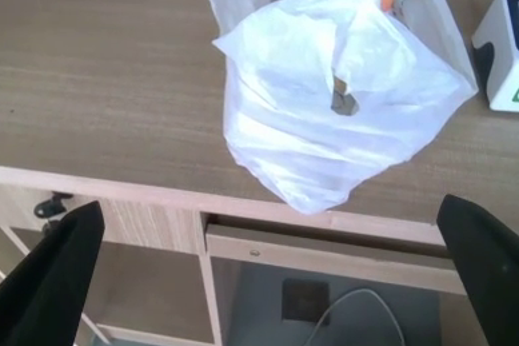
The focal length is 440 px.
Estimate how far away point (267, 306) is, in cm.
102.8
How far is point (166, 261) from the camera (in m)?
0.973
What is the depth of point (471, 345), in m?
0.833
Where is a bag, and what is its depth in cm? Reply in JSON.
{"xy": [344, 96], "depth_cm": 28.3}
